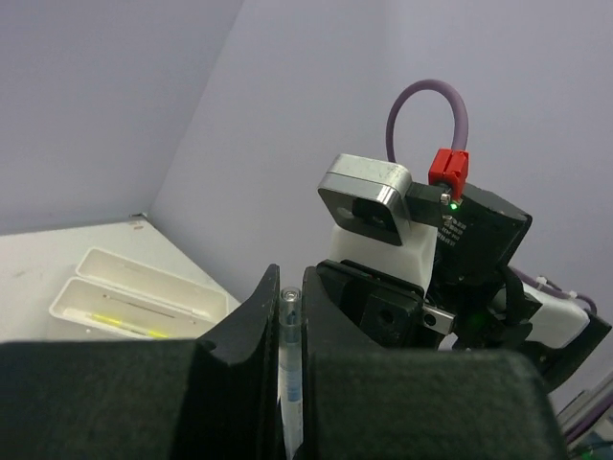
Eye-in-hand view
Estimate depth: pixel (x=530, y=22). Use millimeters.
649 mm
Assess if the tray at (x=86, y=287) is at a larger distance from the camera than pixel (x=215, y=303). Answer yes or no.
no
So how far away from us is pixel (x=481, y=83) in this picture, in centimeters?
69 cm
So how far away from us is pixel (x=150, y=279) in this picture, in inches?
28 in
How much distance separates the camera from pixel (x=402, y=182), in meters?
0.17 m
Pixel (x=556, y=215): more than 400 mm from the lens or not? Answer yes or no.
yes
